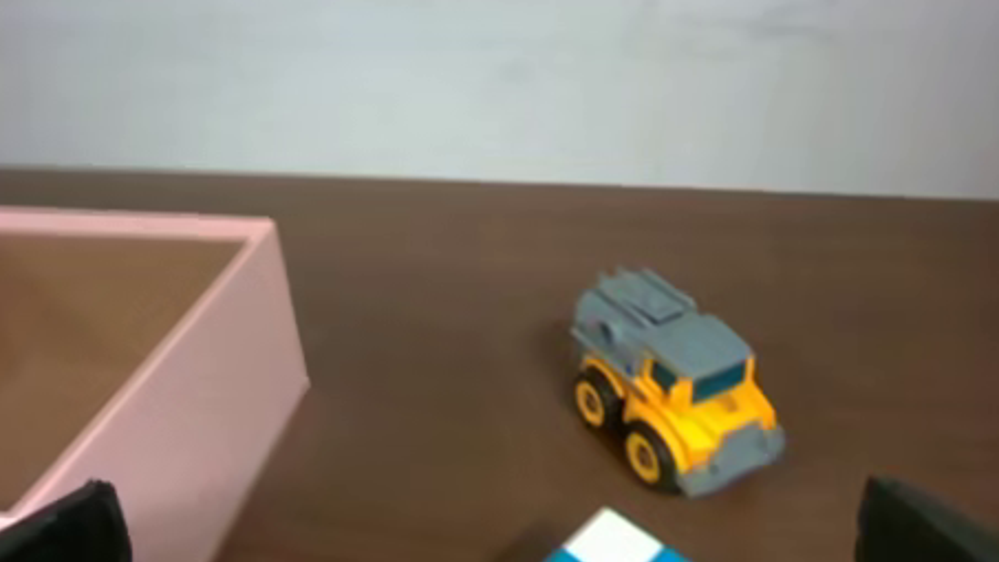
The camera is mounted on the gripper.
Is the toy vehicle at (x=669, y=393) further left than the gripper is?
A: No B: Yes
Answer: A: No
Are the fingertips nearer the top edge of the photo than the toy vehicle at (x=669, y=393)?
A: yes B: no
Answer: B: no
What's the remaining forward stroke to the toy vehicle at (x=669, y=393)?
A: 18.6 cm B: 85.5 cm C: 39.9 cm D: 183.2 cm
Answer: A: 18.6 cm
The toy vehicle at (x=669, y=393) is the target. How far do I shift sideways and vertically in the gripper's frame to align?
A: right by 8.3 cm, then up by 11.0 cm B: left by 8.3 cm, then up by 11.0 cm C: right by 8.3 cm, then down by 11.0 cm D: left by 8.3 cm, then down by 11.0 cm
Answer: C: right by 8.3 cm, then down by 11.0 cm
